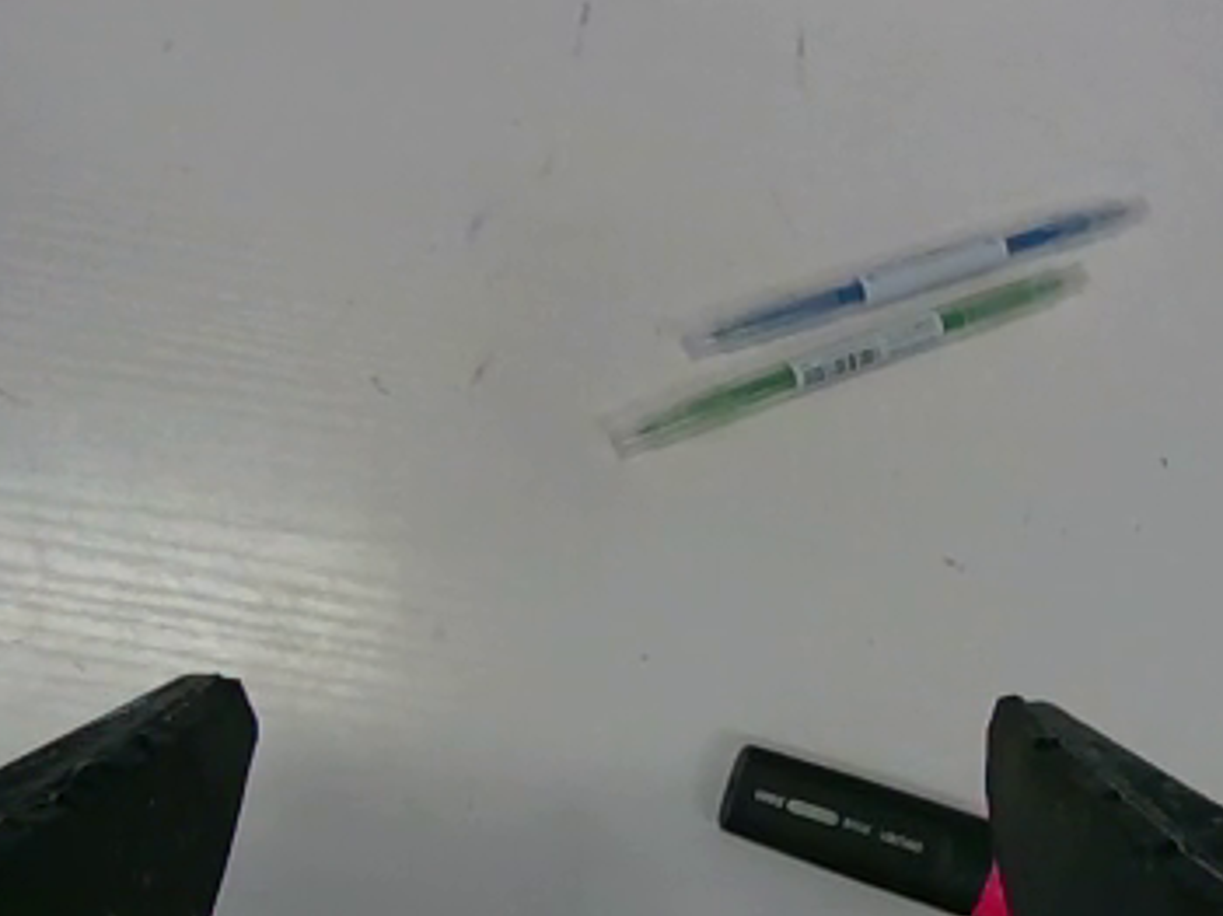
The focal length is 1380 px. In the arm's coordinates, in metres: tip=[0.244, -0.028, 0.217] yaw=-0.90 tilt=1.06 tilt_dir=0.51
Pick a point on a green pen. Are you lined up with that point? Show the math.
Green pen: at (948, 323)
Spot straight below the gripper: (422, 753)
Gap right in the picture ≈ 0.146 m
Gap up in the picture ≈ 0.126 m
Picture right, in the arm's axes = (cos(yaw), sin(yaw)) = (cos(-0.90), sin(-0.90)) = (0.622, -0.783)
Picture up, in the arm's axes = (-sin(yaw), cos(yaw)) = (0.783, 0.622)
Move = gap right * picture right + gap up * picture up = 0.146 * (0.622, -0.783) + 0.126 * (0.783, 0.622) = (0.189, -0.036) m
New position = tip + move = (0.244, -0.028) + (0.189, -0.036) = (0.433, -0.064) m
Length of the move = sqrt(0.189^2 + (-0.036)^2) = 0.192 m
Lined up (within 0.02 m)? 0.192 >= 0.02, so no
